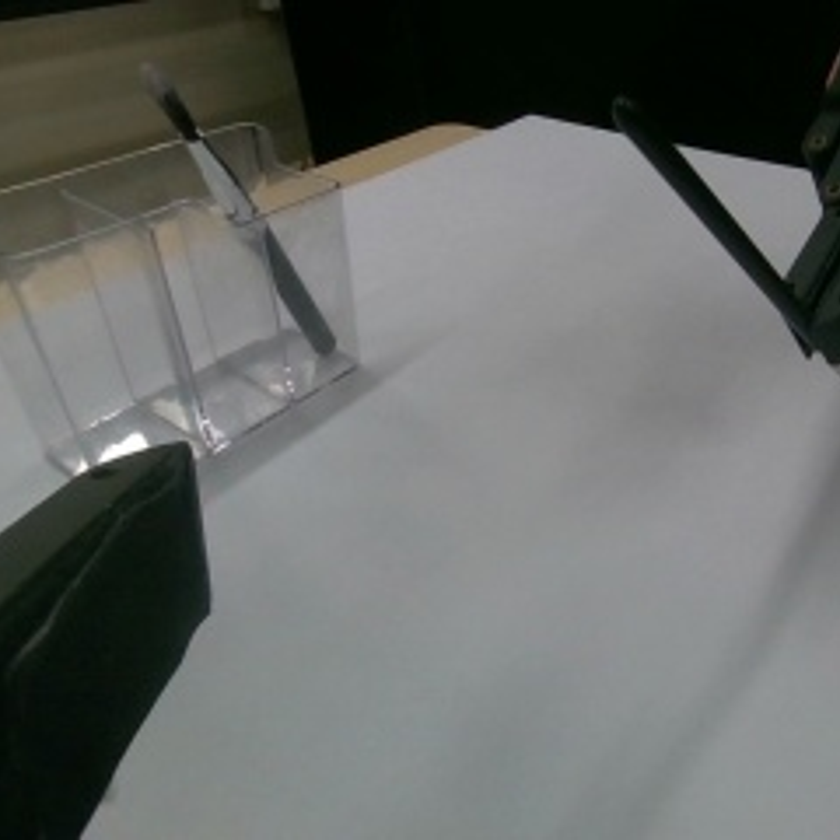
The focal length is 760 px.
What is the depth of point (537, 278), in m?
0.422
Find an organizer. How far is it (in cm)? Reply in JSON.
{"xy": [141, 288], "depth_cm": 24.8}
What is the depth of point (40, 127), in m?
1.345
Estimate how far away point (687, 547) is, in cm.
25.9
